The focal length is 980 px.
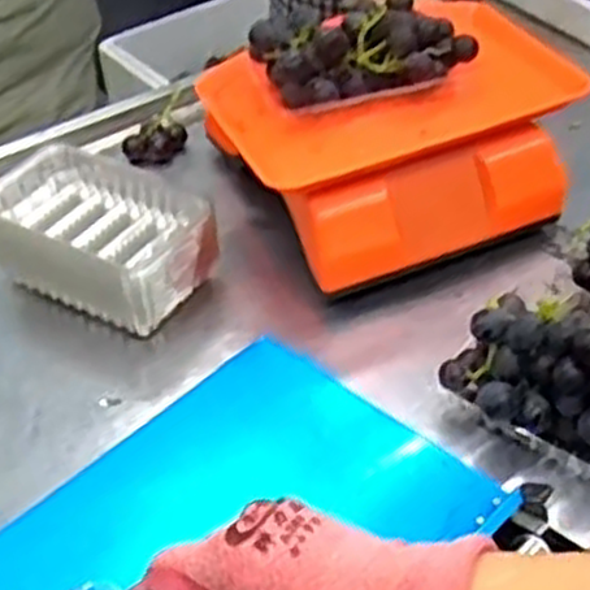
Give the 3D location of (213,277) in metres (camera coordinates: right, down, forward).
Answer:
(-0.074, -0.016, 0.886)

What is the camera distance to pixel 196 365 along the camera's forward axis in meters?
0.793

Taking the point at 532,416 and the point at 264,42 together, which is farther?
the point at 264,42

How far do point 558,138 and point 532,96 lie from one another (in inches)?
9.47

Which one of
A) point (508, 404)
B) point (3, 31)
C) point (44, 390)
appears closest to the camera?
point (508, 404)

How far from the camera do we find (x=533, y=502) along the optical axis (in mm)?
458

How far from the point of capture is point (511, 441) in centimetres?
70.5

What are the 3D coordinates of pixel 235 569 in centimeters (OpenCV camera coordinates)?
(-2.2, 10.2, 36.5)

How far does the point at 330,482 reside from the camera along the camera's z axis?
490mm

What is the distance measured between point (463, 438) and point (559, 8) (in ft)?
2.267

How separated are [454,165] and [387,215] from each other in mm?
74

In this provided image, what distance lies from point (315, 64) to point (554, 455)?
0.374 m

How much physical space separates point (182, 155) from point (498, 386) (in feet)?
1.620

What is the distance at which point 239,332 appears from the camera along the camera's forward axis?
32.70 inches

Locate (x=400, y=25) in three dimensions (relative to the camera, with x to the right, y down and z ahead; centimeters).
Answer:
(8.9, -22.6, 82.5)

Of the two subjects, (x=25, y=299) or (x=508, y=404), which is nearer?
(x=508, y=404)

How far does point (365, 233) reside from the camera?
828mm

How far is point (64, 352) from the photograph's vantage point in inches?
32.03

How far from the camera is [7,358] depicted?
81.0 cm

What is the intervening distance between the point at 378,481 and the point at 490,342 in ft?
0.818

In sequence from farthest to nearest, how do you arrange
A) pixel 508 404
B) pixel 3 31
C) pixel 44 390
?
pixel 3 31 > pixel 44 390 > pixel 508 404

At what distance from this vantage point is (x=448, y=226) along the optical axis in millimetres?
854
